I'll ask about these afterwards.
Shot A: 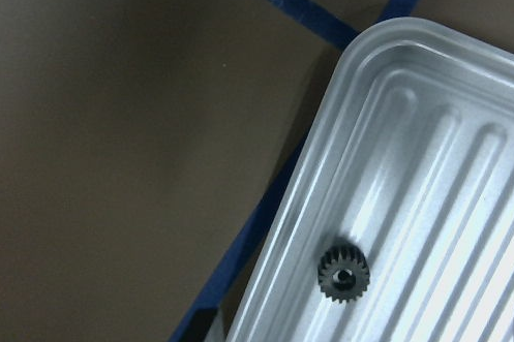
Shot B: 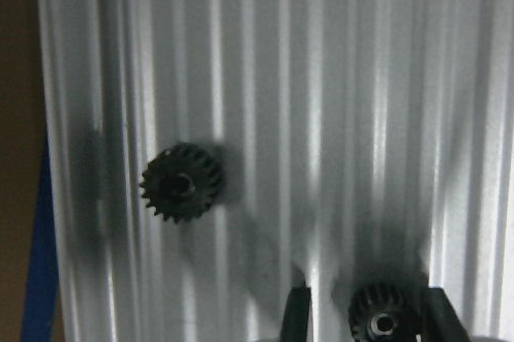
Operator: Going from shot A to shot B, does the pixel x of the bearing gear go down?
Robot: yes
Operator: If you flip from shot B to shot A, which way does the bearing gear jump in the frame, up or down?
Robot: down
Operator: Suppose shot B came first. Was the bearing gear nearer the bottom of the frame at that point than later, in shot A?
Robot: no
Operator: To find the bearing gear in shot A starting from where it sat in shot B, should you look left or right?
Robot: right
